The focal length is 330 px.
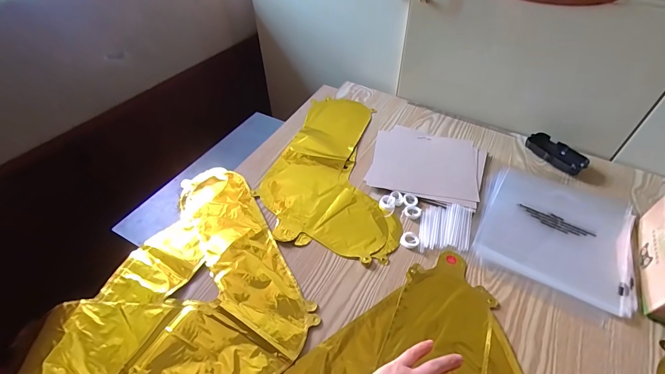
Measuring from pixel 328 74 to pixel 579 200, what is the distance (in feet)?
2.65

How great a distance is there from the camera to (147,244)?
52.0cm

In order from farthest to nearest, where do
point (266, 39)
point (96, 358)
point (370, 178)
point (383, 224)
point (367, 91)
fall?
point (266, 39)
point (367, 91)
point (370, 178)
point (383, 224)
point (96, 358)

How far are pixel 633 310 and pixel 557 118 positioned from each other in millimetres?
402

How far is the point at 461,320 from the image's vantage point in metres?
0.45

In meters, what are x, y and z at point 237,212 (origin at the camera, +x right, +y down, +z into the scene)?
(-0.164, 0.044, 0.577)

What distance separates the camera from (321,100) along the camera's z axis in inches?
31.79

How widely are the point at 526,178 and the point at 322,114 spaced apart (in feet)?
1.45

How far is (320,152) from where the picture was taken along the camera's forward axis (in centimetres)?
68.2

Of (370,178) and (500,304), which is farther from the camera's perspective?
(370,178)

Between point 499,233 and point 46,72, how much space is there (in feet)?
3.00

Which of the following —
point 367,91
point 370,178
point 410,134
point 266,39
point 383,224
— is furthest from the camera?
point 266,39

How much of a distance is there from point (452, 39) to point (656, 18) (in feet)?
1.02

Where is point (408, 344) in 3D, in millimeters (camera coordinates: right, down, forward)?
(98, 202, 431)

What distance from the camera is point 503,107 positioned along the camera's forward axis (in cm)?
74.1

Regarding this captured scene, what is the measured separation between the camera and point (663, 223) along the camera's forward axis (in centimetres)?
48.4

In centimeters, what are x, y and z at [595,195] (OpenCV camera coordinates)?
(47.4, 1.6, 60.2)

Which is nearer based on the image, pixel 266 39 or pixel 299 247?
pixel 299 247

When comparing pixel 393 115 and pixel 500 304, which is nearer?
pixel 500 304

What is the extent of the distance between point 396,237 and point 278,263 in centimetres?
19.2

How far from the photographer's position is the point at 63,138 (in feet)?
2.67

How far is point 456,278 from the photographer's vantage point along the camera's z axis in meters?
0.49

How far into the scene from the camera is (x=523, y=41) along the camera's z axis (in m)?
0.65
